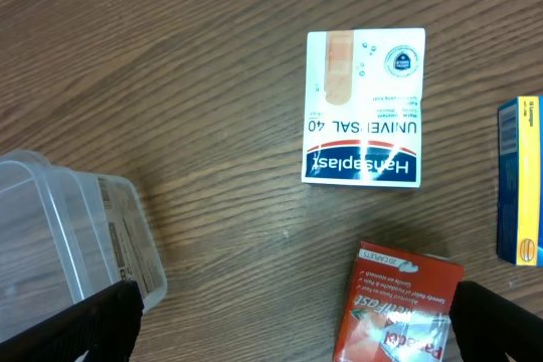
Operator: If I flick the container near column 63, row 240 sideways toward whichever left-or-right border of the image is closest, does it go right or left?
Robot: left
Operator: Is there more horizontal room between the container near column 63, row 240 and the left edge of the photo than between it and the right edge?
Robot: no
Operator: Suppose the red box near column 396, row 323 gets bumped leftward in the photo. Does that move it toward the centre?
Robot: yes
